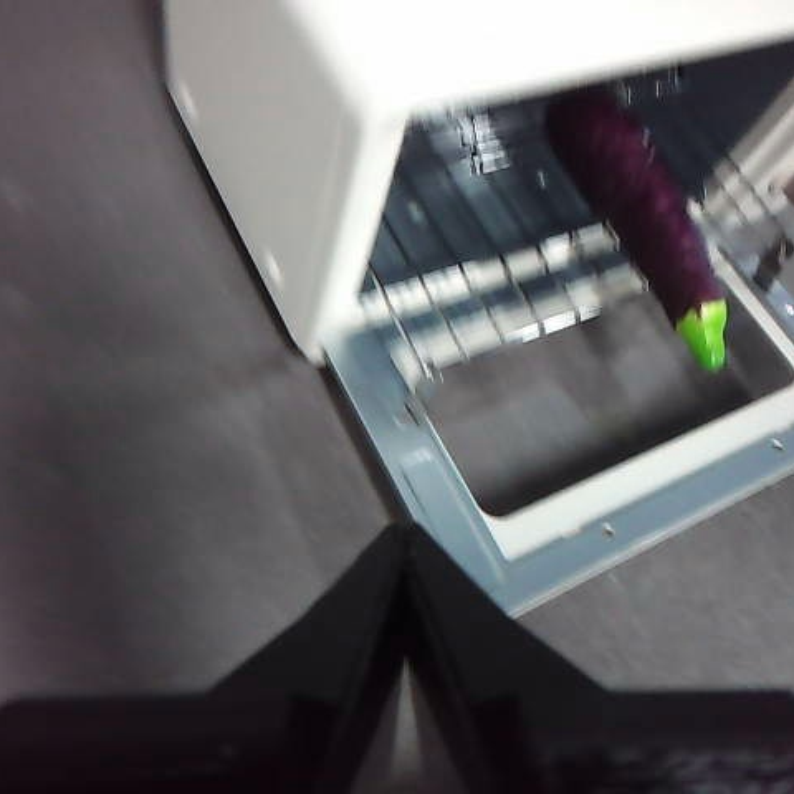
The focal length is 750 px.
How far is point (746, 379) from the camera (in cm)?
48.7
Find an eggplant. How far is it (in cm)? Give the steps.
Pixel: (639, 189)
Endpoints: (570, 94), (725, 334)
Size in the image = √((725 - 570)² + (334 - 94)²) = 286 px
Physical size ≈ 14.8 cm
Distance = focal length · physical size / size in the image = 750 · 14.8 / 286 = 38.8 cm
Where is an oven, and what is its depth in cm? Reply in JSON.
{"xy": [277, 134], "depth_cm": 31.2}
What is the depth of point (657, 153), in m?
0.381
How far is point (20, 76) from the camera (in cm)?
48.0
